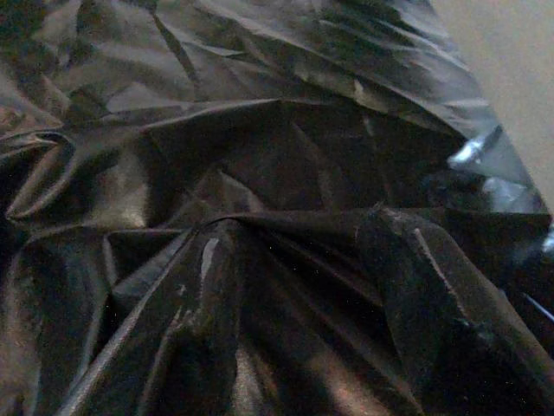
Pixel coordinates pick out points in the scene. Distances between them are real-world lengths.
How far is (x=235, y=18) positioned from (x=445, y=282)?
0.580ft

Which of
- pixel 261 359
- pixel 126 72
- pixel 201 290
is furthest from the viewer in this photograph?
pixel 126 72

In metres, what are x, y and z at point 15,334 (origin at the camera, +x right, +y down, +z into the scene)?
(-0.070, 0.033, 0.091)

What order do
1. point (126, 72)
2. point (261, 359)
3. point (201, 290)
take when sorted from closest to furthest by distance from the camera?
point (201, 290) < point (261, 359) < point (126, 72)

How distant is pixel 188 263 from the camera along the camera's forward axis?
0.234 ft

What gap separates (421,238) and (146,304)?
0.06 meters

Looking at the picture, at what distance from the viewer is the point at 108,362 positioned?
5.6 cm

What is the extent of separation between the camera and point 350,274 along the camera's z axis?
0.363 feet

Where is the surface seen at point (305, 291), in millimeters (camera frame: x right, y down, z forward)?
(8, 28, 117)

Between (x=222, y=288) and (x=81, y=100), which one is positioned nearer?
(x=222, y=288)

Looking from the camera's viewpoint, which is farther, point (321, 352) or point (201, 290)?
point (321, 352)

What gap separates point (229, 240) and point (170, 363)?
1.21 inches

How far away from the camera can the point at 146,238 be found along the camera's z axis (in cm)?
10.6

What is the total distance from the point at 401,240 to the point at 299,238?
0.147ft

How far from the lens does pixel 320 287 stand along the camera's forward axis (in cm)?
11.7

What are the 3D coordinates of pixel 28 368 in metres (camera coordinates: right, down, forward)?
(-0.064, 0.041, 0.087)

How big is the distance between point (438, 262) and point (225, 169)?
89 mm

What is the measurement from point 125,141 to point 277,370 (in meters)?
0.09

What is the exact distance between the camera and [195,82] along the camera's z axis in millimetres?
151

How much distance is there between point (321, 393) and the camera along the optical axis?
102 mm

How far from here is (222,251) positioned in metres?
0.08

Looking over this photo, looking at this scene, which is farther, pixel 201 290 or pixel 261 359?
pixel 261 359

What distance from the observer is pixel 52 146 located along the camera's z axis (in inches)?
4.62
